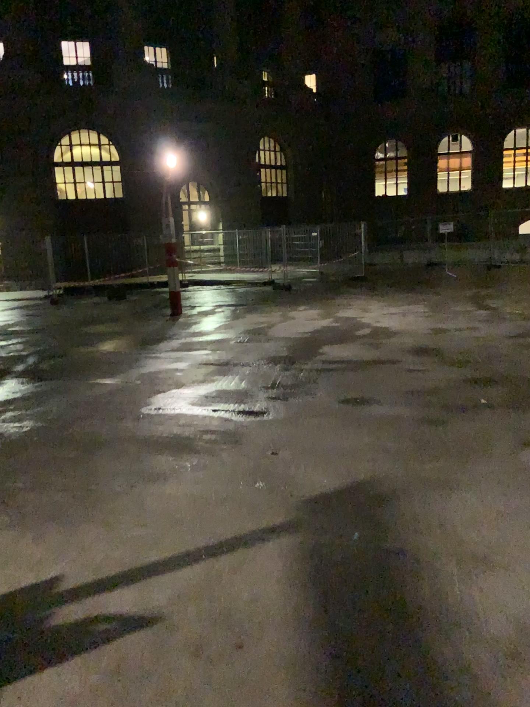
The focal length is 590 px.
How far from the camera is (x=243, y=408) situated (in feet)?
15.3

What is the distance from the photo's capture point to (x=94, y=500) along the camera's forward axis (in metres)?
3.03

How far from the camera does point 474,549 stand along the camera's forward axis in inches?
93.3

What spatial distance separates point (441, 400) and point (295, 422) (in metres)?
1.23

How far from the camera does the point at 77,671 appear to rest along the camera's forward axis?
1.80 m

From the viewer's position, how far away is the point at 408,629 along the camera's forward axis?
6.27 feet

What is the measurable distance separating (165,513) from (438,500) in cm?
132

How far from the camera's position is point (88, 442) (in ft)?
13.0

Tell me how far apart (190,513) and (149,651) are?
3.15 feet

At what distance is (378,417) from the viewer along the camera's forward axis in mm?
4293

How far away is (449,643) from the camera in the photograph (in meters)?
1.84

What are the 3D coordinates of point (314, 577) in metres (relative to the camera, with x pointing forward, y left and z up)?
(2.22, -0.19, -0.88)

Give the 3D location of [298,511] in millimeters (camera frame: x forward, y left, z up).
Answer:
(2785, -162, -782)

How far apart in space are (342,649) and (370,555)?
1.88 ft

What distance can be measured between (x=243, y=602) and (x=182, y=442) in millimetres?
1893

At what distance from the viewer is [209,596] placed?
2.13 metres

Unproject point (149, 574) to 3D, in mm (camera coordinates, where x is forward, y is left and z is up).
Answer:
(2299, 449, -893)

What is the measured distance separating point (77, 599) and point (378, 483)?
5.21 ft
